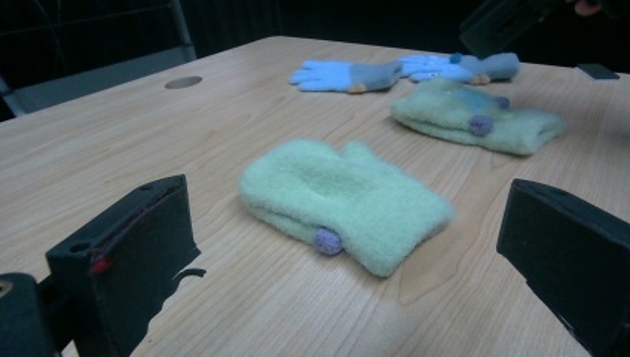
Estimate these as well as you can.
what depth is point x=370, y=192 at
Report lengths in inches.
7 in
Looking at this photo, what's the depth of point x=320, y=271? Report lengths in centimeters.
16 cm
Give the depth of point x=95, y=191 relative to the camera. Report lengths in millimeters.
237 mm
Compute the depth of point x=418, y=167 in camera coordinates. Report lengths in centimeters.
23 cm
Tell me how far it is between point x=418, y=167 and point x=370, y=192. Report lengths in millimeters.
68 mm
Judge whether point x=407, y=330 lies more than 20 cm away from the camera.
no
